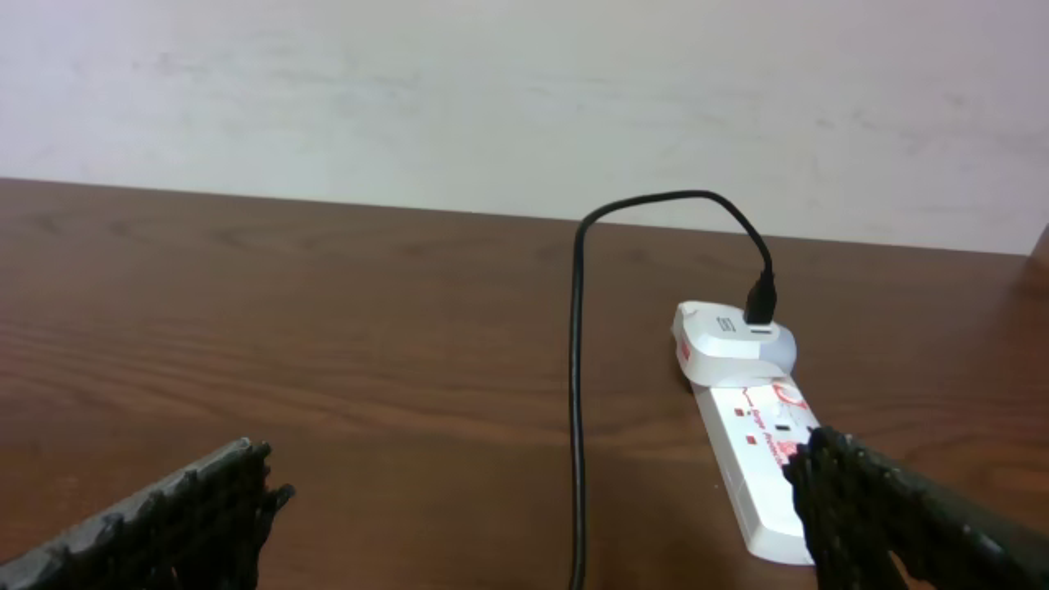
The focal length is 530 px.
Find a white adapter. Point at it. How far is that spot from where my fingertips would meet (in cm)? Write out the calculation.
Where the fingertips would meet: at (518, 487), depth: about 9.5 cm
White adapter: at (738, 358), depth: about 33.0 cm
Ahead = object depth - fingertip depth = 33.0 - 9.5 = 23.5 cm
Right of the fingertips: about 13.6 cm
Down from the fingertips: about 0.6 cm
Total distance = sqrt(ahead^2 + right^2 + down^2) = sqrt(23.5^2 + 13.6^2 + 0.6^2) = 27.2 cm
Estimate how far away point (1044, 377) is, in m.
0.40
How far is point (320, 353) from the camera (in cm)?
38.5
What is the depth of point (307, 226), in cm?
56.3
